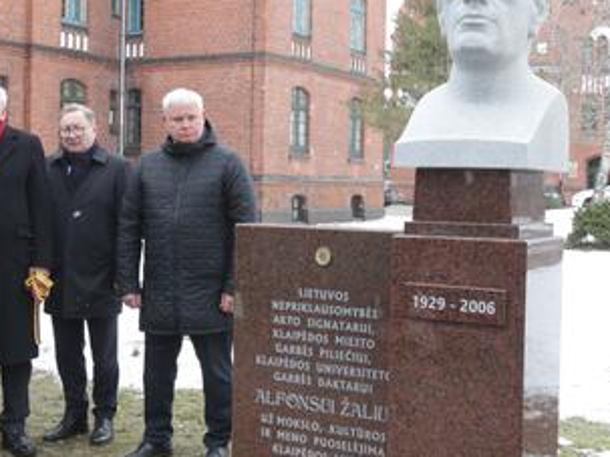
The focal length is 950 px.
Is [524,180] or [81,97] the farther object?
[81,97]

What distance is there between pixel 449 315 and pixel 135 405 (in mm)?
4222

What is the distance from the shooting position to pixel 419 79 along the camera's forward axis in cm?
2580

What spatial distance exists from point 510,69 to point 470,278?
86 cm

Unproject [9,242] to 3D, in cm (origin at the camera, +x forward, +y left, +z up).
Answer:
(534, 161, -8)

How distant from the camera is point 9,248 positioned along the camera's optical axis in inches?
210

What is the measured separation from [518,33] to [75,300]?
3.26 m

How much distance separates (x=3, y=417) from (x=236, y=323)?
226 cm

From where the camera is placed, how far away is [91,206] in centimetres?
574

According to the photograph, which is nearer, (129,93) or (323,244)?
(323,244)

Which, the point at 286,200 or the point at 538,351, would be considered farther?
the point at 286,200

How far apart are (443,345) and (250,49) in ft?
73.4

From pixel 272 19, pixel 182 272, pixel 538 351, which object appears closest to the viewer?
pixel 538 351

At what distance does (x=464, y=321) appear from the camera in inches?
128

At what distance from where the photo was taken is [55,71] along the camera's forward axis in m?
25.3

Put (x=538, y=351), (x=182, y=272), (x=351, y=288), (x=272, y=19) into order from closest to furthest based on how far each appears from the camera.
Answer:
(x=538, y=351) → (x=351, y=288) → (x=182, y=272) → (x=272, y=19)

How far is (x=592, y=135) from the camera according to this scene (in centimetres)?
4052

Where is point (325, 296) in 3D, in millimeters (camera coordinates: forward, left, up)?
(3937, -87, -282)

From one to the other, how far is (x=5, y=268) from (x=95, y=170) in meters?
0.88

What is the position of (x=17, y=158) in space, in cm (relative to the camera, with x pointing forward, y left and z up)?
(538, 158, 39)

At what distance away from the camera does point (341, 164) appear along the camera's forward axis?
92.0 feet

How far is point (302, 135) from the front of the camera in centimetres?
2677

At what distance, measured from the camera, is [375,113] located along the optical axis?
1078 inches
